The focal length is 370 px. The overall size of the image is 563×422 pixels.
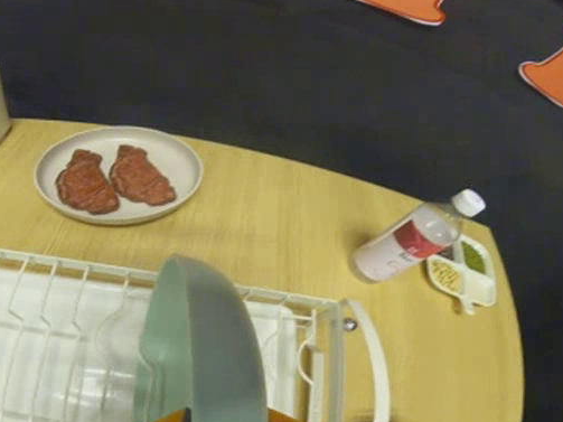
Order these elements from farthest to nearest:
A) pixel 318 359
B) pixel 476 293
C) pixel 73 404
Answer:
pixel 476 293, pixel 318 359, pixel 73 404

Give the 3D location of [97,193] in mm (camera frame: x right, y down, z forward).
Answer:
(-209, -32, 389)

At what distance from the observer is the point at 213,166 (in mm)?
496

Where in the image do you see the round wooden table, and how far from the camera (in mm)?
(271,208), 482 mm

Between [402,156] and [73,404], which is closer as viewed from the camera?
[73,404]

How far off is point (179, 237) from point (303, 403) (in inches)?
9.79

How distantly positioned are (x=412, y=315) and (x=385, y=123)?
31.9cm

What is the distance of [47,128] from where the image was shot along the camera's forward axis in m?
0.442

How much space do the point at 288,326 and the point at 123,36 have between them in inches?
18.42

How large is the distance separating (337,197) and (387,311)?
0.201 m

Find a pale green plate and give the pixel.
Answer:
(205, 364)

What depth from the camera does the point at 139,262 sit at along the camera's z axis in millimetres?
366

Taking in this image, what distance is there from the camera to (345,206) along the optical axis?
53.8cm

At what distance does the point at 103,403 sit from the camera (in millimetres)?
247

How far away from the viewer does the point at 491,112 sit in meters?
0.493

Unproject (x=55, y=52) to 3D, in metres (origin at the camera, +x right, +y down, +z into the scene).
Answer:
(-0.298, -0.289, 0.414)

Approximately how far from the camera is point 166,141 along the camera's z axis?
471mm

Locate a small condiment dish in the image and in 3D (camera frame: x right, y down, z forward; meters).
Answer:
[465, 275], at (0.297, 0.099, 0.529)

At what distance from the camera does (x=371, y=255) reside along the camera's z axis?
1.398 feet

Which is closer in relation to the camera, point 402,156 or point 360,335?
point 360,335
